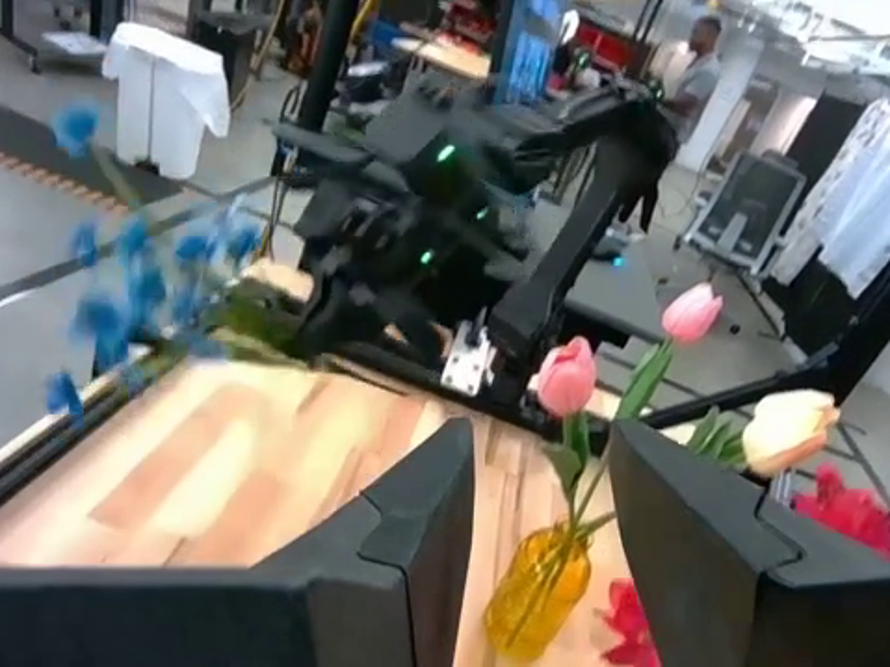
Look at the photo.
Is the right half of the image free of the leaf at pixel column 647, row 376? Format: JSON
Answer: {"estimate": "no"}
A laser rangefinder at the camera fires one pulse that strikes both the pink tulip at pixel column 565, row 385 and the yellow vase at pixel column 545, row 582. Does the reflection off the pink tulip at pixel column 565, row 385 come back earlier? Format: JSON
Answer: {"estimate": "yes"}
Using a heat-style depth colormap where near is light and far is dark, would the yellow vase at pixel column 545, row 582 or the pink tulip at pixel column 565, row 385 be the lighter patch? Answer the pink tulip at pixel column 565, row 385 or the yellow vase at pixel column 545, row 582. Format: JSON
Answer: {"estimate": "the pink tulip"}
